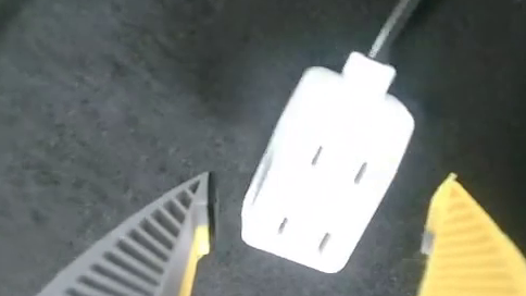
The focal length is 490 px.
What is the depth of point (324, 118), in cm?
12.0
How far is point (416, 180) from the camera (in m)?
0.142
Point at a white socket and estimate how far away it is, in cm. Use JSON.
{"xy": [337, 147], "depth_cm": 12.1}
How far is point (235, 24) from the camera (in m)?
0.130
